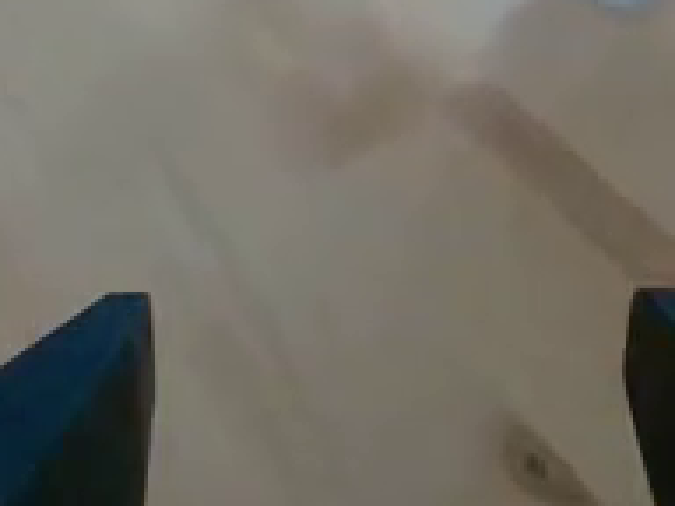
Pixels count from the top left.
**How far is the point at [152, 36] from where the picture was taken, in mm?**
241 millimeters.

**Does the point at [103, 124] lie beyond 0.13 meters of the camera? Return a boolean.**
True

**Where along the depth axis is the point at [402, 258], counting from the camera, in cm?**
20.3 centimeters.

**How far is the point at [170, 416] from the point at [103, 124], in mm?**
68 millimeters.

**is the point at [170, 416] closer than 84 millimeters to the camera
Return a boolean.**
False

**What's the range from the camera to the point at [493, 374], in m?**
0.188 meters.

